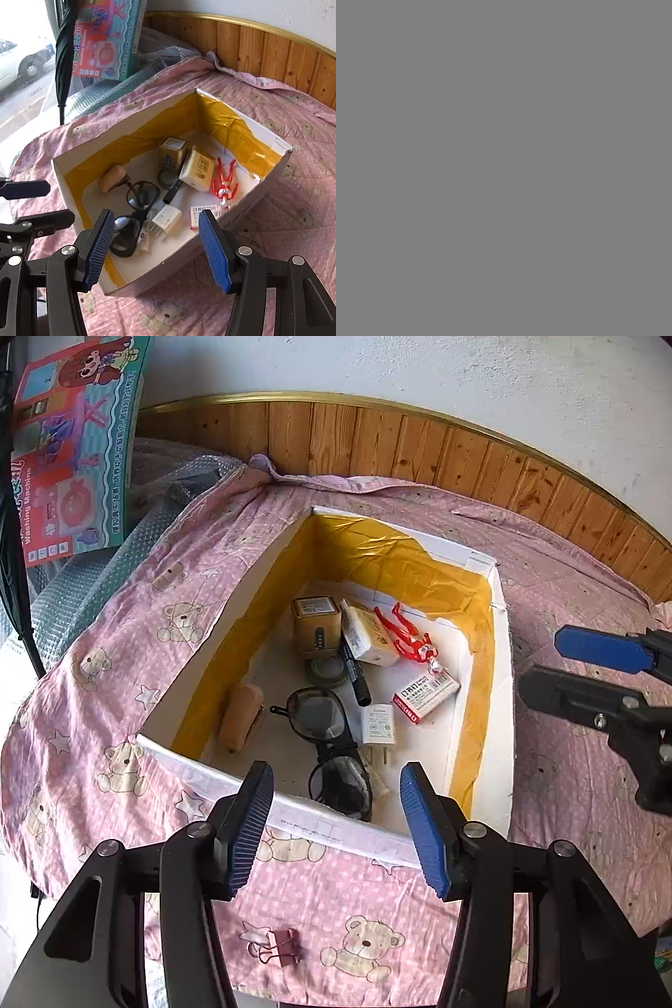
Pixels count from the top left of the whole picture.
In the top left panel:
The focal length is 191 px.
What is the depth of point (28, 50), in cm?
296.2
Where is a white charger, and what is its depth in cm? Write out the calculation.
Pixel: (166, 217)
Opposite edges: (159, 227), (176, 208)
Apparent span = sqrt((176 - 159)^2 + (227 - 208)^2) = 25 px
Physical span ≈ 4.2 cm
Distance = focal length * physical span / apparent span = 191 * 4.2 / 25 = 32.1 cm
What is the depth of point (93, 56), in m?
0.639
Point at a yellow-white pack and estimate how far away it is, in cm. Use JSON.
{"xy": [197, 172], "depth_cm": 32.7}
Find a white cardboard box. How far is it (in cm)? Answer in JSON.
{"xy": [83, 157], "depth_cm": 31.0}
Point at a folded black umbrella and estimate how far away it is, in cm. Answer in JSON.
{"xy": [66, 45], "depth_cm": 52.4}
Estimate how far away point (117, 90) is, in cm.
60.1
